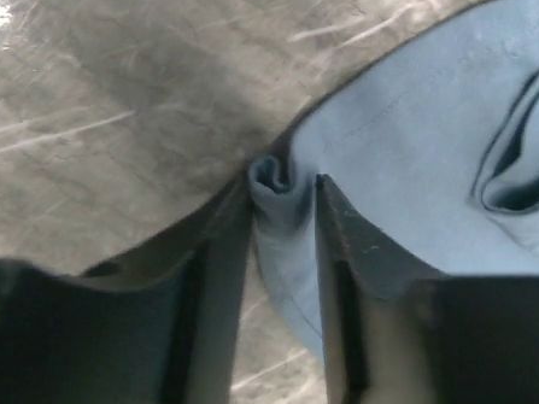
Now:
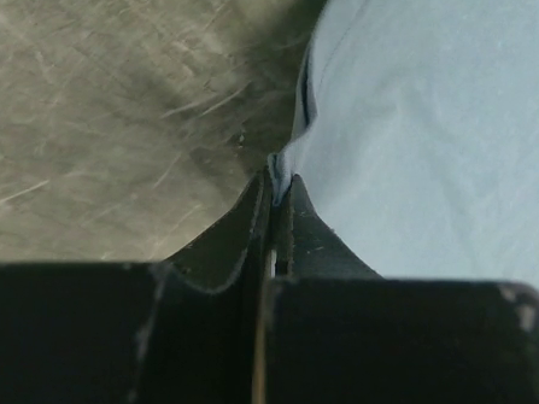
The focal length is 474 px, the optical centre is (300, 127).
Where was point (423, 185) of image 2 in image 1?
out of view
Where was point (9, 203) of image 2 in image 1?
[78, 138]
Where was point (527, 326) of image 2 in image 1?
on the gripper
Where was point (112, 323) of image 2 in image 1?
on the gripper
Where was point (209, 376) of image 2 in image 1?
on the gripper
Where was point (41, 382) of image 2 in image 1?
on the gripper
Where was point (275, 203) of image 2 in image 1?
on the gripper
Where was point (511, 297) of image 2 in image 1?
on the gripper
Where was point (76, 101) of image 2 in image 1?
out of view
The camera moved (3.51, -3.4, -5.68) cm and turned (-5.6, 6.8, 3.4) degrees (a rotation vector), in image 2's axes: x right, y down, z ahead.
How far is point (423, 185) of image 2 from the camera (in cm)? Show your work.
In image 1: out of view, so can't triangulate
Depth: about 28.5 cm
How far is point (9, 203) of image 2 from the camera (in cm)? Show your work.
In image 1: (78, 138)
Lens distortion: small
Corrected for the turn = (78, 138) rotated by (5.6, -6.8, -3.4) degrees = (4, 107)
Disparity in y = 107 - 203 = -96 px
Pixels from centre = 107 - 127 = -20 px
Depth = (focal length * move down - pixels from centre * move ahead) / disparity = (474 * (-3.4) - (-20) * (-5.68)) / (-96) = (-1611.6 - 113.6) / (-96) = -1725.2 / (-96) = 18.0 cm
